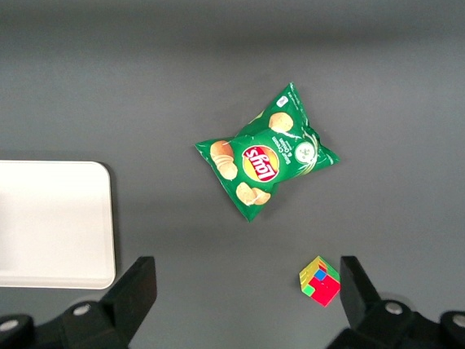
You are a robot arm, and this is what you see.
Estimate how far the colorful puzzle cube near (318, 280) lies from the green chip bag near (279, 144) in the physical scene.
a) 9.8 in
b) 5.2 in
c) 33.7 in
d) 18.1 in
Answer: a
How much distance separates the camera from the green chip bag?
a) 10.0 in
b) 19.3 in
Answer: b
